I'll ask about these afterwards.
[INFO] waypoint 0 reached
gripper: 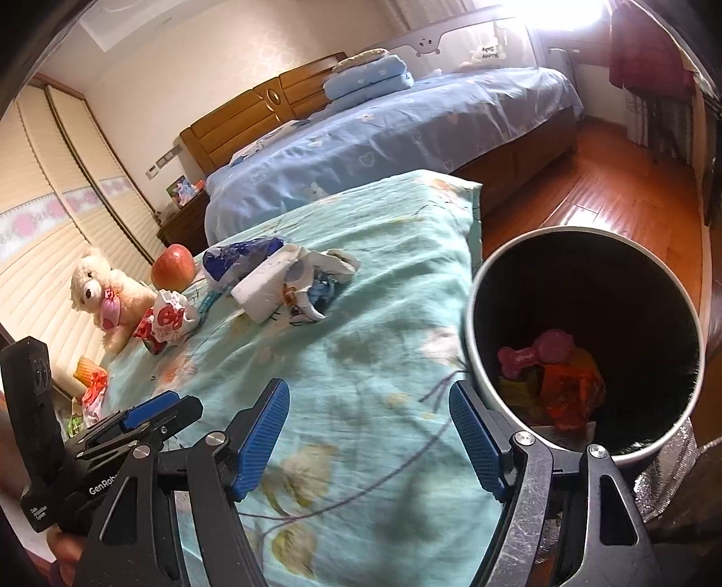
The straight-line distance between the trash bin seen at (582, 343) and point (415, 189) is 26.6cm.
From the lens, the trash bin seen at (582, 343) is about 25.1cm away.
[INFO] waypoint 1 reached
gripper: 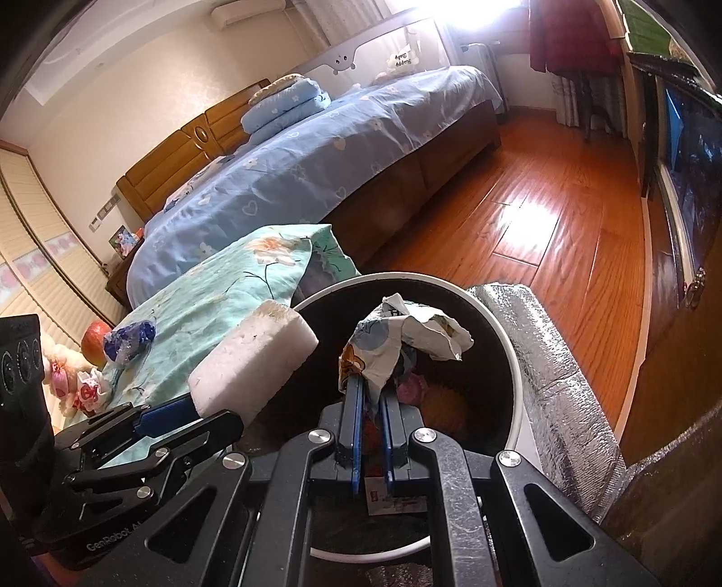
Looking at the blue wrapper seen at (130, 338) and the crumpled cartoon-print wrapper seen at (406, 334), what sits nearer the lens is the crumpled cartoon-print wrapper.
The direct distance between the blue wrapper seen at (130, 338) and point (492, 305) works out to 56.2cm.
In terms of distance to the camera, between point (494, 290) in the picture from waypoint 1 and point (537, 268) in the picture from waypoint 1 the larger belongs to point (537, 268) in the picture from waypoint 1.
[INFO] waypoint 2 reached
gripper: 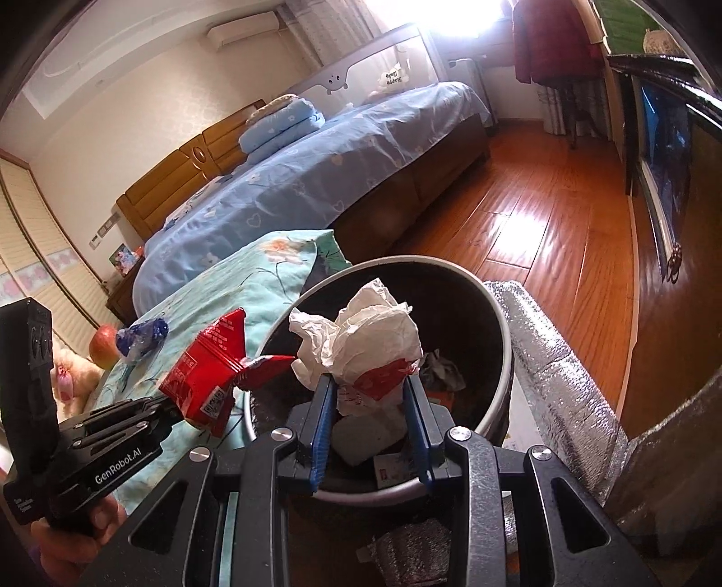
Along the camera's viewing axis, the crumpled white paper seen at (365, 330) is 10.9cm out.
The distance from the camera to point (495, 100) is 162.7cm.
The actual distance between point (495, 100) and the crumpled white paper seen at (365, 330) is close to 253.7cm.
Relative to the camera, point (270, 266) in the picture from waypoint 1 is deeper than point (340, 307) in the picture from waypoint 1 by 7.4cm.
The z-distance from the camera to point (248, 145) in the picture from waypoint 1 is 173.7cm.
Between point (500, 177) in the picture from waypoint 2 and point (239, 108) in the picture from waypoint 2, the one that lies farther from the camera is point (239, 108) in the picture from waypoint 2.
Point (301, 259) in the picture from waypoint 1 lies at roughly 34.7cm from the camera.
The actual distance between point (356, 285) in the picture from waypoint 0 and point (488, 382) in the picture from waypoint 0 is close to 12.1cm.
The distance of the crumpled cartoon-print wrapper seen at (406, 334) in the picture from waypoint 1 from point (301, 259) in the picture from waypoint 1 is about 26.0cm.
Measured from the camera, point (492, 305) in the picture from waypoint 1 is 44.4cm away.
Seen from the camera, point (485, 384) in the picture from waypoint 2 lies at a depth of 22.0cm.
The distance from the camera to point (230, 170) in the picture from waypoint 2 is 219.6cm.
